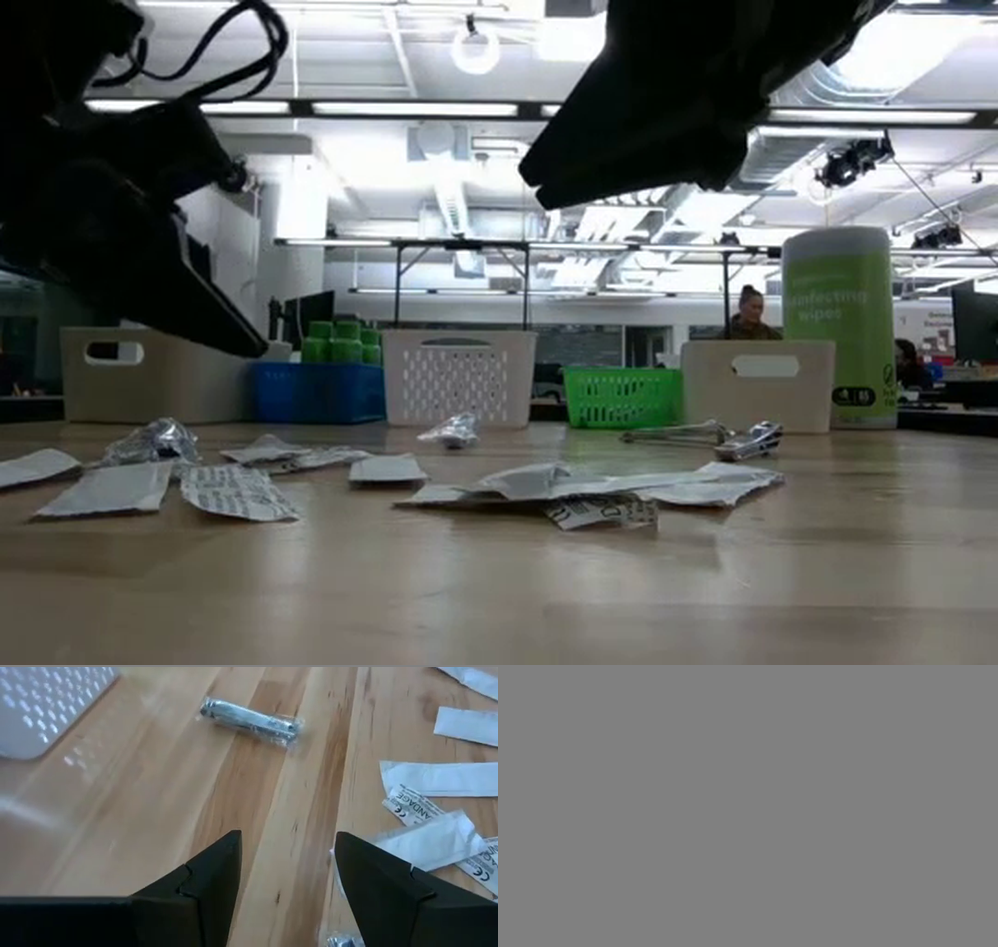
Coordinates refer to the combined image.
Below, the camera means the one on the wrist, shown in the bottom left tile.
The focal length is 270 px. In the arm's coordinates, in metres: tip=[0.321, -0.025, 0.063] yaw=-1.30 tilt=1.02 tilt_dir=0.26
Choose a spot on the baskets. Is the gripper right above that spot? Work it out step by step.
Baskets: pixel (51, 693)
Where the gripper would land: (281, 891)
Error right in the image ≈ -0.170 m
Error up in the image ≈ 0.132 m
Image right, in the arm's axes = (cos(yaw), sin(yaw)) = (cos(-1.30), sin(-1.30)) = (0.267, -0.964)
Image up, in the arm's axes = (-sin(yaw), cos(yaw)) = (0.964, 0.267)
Move = error right · image right + error up · image up = -0.170 · (0.267, -0.964) + 0.132 · (0.964, 0.267) = (0.082, 0.199) m
Target = tip + move = (0.321, -0.025) + (0.082, 0.199) = (0.403, 0.174) m
Distance to move = √(0.082² + 0.199²) = 0.215 m
Lined up (within 0.02 m)? 0.215 ≥ 0.02, so no
